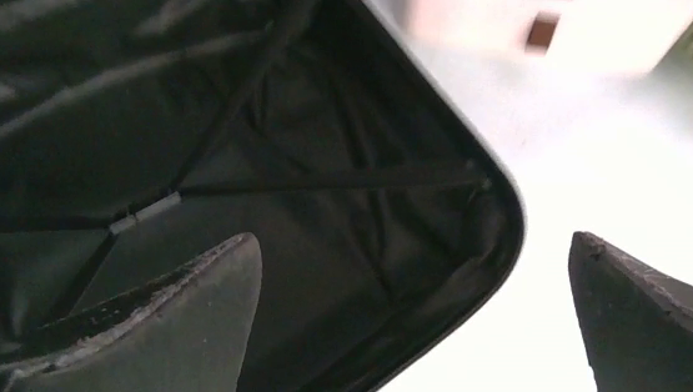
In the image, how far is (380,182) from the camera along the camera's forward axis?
0.364m

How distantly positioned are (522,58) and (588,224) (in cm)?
17.9

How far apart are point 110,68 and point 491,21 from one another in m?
0.337

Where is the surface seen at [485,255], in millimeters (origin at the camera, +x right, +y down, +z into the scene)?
(92, 39, 346)

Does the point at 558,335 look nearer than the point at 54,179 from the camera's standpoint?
Yes

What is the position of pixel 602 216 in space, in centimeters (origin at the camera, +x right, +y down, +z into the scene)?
(22.6, 1.9, 44.9)

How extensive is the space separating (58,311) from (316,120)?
9.48 inches

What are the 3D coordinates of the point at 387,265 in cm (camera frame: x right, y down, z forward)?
(3.4, 5.4, 42.4)

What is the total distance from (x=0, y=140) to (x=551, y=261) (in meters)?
0.459

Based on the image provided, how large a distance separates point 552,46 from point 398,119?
7.12 inches

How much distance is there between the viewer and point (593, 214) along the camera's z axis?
450 mm

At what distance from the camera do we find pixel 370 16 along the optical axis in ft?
1.343

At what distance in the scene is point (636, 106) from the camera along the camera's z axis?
492 millimetres

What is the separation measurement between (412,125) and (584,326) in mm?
302

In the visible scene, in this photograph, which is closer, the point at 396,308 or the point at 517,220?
the point at 517,220

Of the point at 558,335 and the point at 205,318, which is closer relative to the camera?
the point at 205,318

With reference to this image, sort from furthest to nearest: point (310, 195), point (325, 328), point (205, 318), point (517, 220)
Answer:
point (310, 195)
point (325, 328)
point (517, 220)
point (205, 318)

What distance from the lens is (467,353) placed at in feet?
1.339

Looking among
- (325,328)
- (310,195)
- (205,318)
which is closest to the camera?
(205,318)

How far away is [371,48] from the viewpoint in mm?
423

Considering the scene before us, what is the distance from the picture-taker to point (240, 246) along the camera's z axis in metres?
0.141

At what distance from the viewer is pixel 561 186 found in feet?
1.512

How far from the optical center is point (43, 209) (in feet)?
1.484
